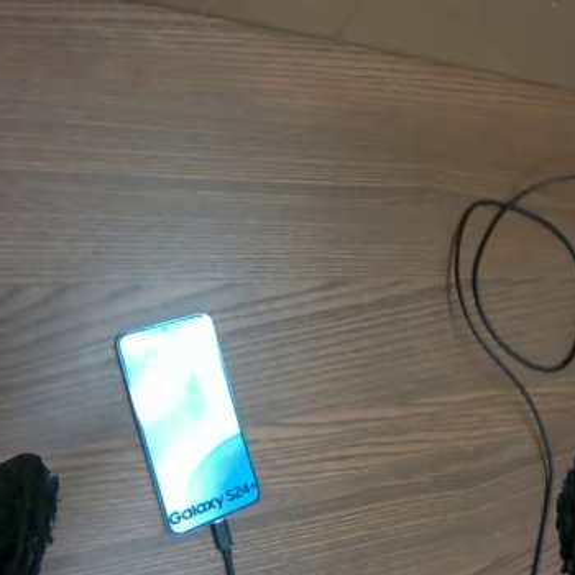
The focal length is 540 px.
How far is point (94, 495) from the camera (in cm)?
38.5
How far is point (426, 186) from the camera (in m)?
0.575
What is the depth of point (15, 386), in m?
0.376
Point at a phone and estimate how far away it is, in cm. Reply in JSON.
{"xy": [174, 370], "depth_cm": 41.8}
